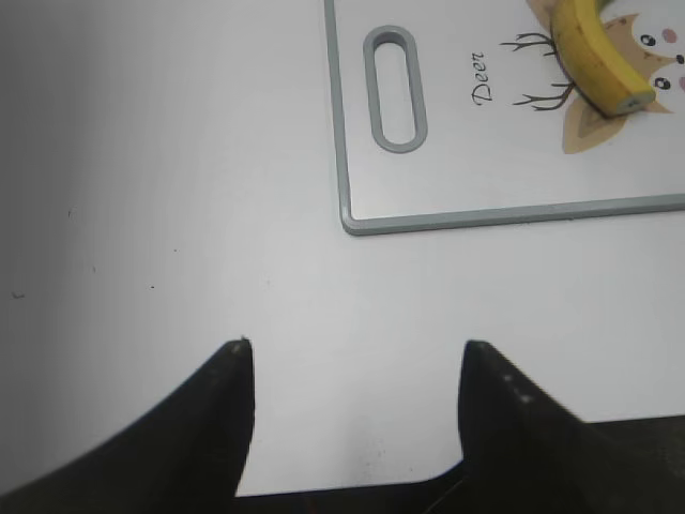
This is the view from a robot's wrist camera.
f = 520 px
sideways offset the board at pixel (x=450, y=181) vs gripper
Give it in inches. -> Maybe 2.8 inches right.
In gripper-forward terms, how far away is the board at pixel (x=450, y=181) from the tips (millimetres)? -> 262 millimetres from the fingertips.
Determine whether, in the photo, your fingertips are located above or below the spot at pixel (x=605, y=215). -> The fingertips appear below the spot at pixel (x=605, y=215) in the photo.
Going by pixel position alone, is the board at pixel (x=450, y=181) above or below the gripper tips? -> In the image, the board at pixel (x=450, y=181) is above the gripper tips.
